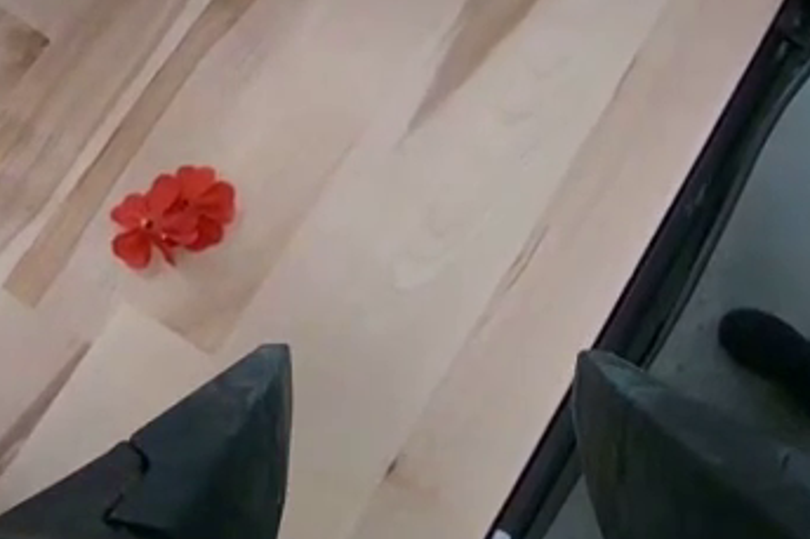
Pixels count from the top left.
Q: how far forward along the approach axis is the loose red bloom relative to the finger tips
Give it in m.
A: 0.204 m.
Q: Checking alignment with the loose red bloom: does the arm go left or right?
A: Left.
